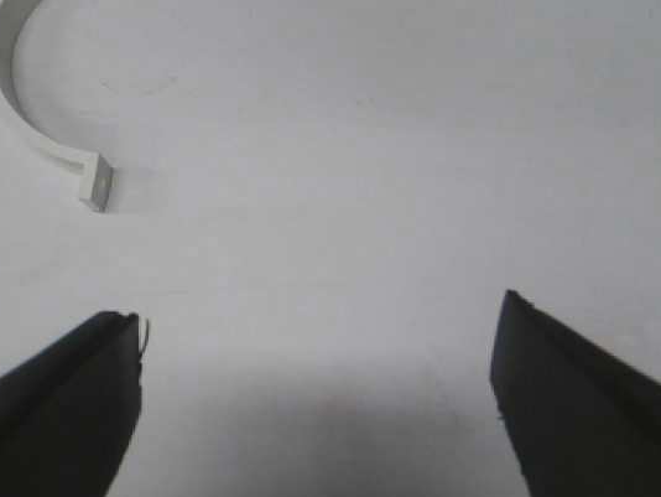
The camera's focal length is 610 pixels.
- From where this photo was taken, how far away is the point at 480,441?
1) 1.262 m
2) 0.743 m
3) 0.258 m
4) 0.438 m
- 3
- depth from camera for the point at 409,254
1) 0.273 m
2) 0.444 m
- 1
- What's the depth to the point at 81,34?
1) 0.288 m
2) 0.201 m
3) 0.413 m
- 1
